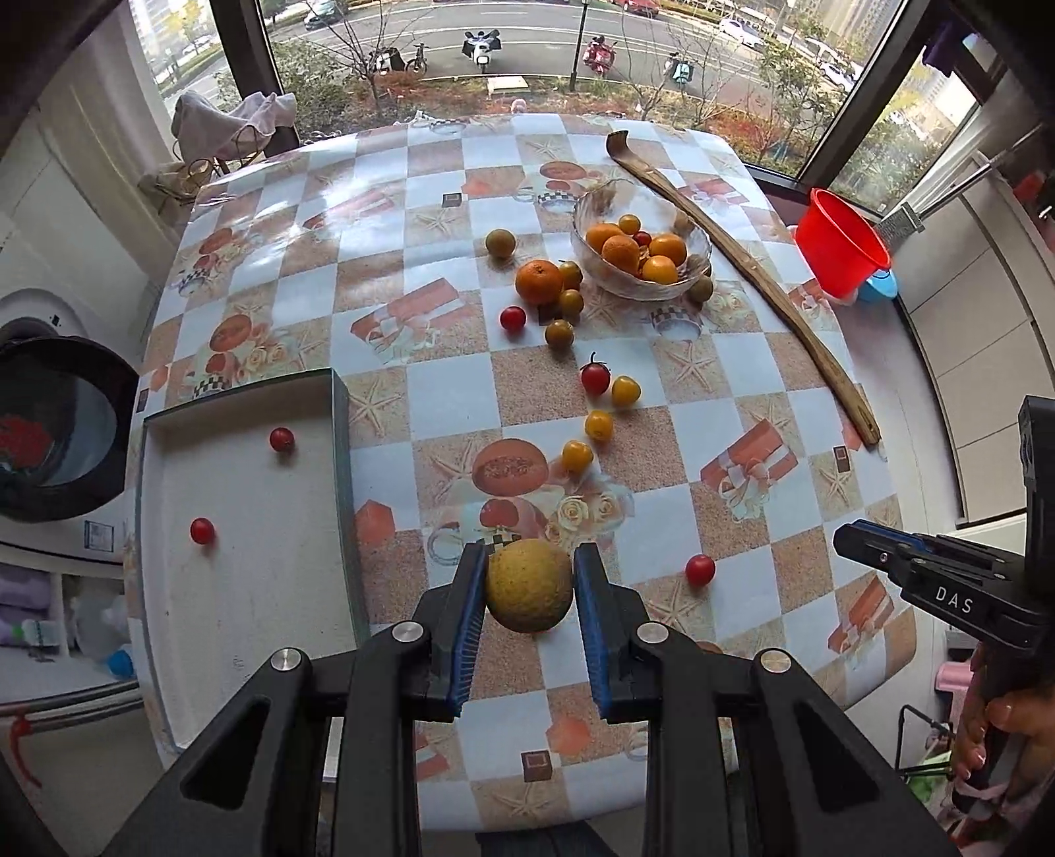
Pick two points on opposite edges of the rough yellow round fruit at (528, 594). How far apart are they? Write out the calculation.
True size ≈ 2.6 cm
Opposite edges: (528, 538), (528, 633)
Size in the image = 633 - 538 = 95 px
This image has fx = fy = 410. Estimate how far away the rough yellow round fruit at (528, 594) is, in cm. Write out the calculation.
Depth = focal length * true size / size in the image = 410 * 2.6 / 95 = 11.2 cm
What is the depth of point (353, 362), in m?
0.301
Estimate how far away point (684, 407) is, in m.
0.310
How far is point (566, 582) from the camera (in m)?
0.107
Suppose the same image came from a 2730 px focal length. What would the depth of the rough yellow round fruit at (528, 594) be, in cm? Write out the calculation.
Depth = focal length * true size / size in the image = 2730 * 2.6 / 95 = 74.7 cm
